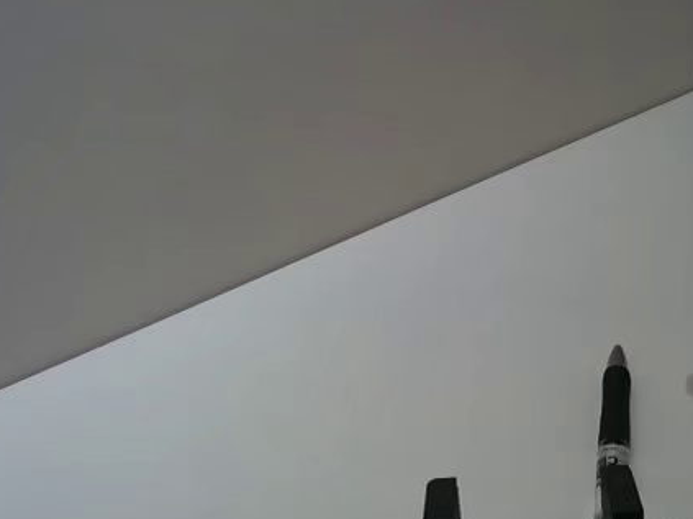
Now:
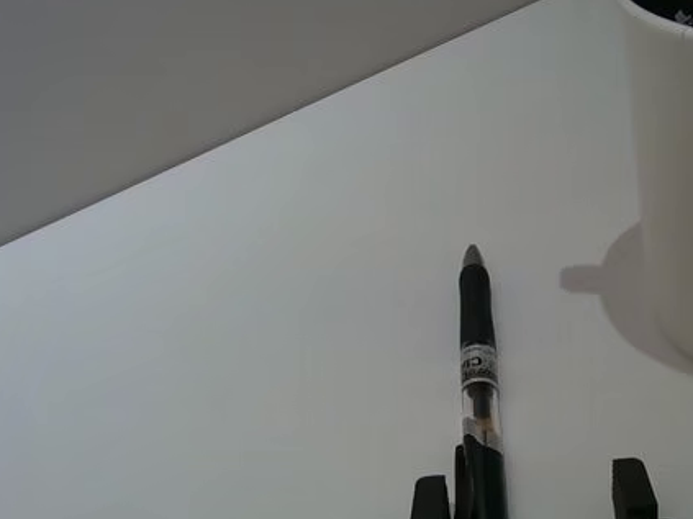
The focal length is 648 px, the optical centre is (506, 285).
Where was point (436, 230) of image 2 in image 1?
[573, 323]
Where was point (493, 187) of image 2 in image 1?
[627, 287]
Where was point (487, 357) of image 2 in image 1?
[622, 457]
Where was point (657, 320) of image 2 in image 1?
out of view
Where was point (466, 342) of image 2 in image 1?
[604, 441]
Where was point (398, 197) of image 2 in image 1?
[540, 288]
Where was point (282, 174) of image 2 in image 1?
[437, 257]
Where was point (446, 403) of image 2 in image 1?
[579, 489]
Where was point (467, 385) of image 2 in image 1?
[602, 480]
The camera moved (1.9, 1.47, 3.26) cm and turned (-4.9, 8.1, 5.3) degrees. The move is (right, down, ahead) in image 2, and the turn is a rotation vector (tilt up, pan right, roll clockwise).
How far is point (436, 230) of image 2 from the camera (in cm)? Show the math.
In image 1: (573, 323)
Lens distortion: small
Corrected for the turn = (573, 323) rotated by (4.9, -8.1, -5.3) degrees = (482, 265)
Parallax in x = 482 - 436 = 46 px
Pixels from centre = 482 - 506 = -24 px
Depth = (focal length * move right - pixels from centre * move ahead) / parallax = (648 * 1.9 - (-24) * 3.26) / 46 = (1231.2 - (-78.24)) / 46 = 1309.44 / 46 = 28.5 cm
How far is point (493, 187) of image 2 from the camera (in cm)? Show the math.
In image 1: (627, 287)
Lens distortion: small
Corrected for the turn = (627, 287) rotated by (4.9, -8.1, -5.3) degrees = (532, 225)
Parallax in x = 532 - 493 = 39 px
Pixels from centre = 532 - 506 = 26 px
Depth = (focal length * move right - pixels from centre * move ahead) / parallax = (648 * 1.9 - 26 * 3.26) / 39 = (1231.2 - 84.76) / 39 = 1146.44 / 39 = 29.4 cm
